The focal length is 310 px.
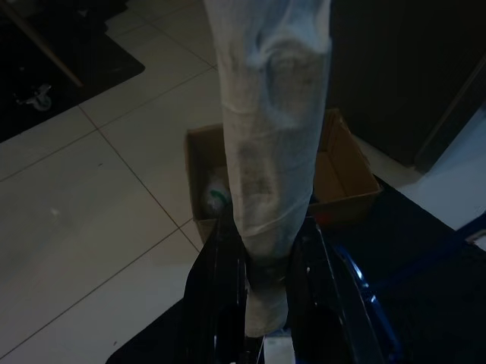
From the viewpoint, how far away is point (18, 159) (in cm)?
96.5

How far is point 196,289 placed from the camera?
66 millimetres

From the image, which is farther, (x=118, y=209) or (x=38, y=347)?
(x=118, y=209)

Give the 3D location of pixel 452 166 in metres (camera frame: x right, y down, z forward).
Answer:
(0.612, -0.055, 0.876)

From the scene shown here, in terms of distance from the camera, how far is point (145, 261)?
784 mm

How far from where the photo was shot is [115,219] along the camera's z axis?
0.84 meters

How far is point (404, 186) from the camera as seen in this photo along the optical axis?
33.17 inches

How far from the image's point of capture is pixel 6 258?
809 millimetres

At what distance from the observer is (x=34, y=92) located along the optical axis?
1.04 m

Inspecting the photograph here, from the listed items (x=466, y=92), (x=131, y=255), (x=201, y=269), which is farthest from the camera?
(x=131, y=255)

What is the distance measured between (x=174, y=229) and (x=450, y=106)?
0.74m

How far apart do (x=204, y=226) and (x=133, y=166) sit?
0.40 m

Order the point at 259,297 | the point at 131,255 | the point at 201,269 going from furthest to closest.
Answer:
the point at 131,255 → the point at 259,297 → the point at 201,269

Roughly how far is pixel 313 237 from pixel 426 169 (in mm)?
901

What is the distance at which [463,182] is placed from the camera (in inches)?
33.35

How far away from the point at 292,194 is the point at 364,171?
703 millimetres

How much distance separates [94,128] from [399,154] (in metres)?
0.98

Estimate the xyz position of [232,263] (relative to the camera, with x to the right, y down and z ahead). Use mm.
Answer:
(-3, 17, 67)

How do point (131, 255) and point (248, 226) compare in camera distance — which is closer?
point (248, 226)

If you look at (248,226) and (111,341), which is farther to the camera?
(111,341)

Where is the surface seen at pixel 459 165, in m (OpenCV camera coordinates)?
(0.633, -0.057, 0.877)

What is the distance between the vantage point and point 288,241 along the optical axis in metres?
0.07

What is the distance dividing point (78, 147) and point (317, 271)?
3.551 feet
